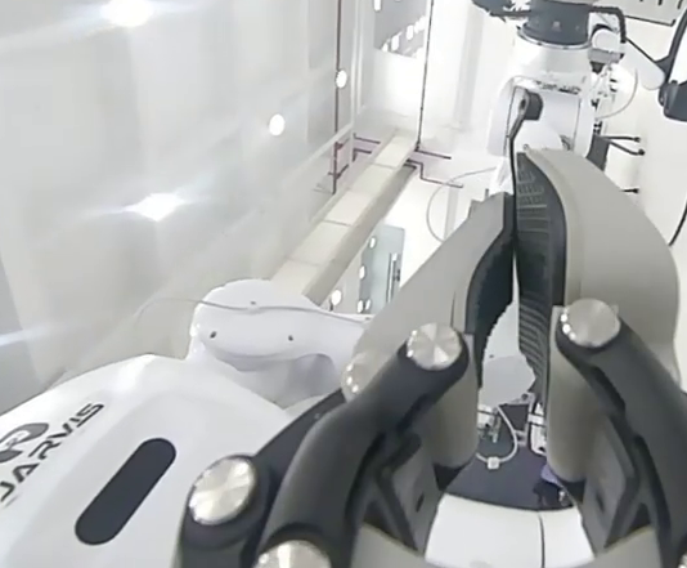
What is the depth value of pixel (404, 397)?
Approx. 84 millimeters.

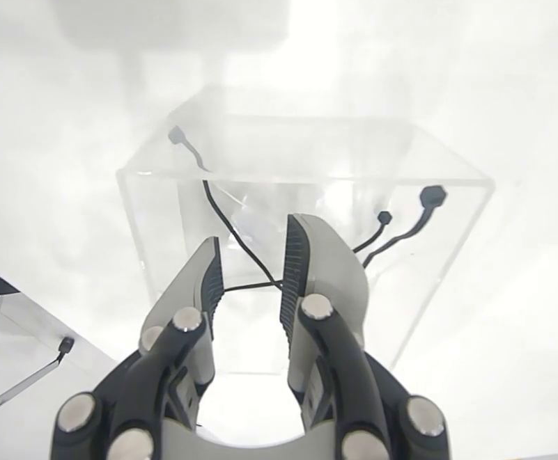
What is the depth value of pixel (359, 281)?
Approx. 98 millimeters.

